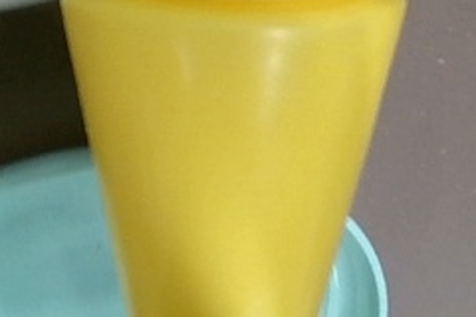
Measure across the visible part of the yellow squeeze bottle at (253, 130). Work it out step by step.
Actual size ≈ 4.3 cm
Edges: (80, 86), (363, 158)
Size in pixels = sqrt((363 - 80)^2 + (158 - 86)^2) = 292 px
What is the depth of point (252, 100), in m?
0.099
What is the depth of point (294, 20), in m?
0.096
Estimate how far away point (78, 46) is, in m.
0.104
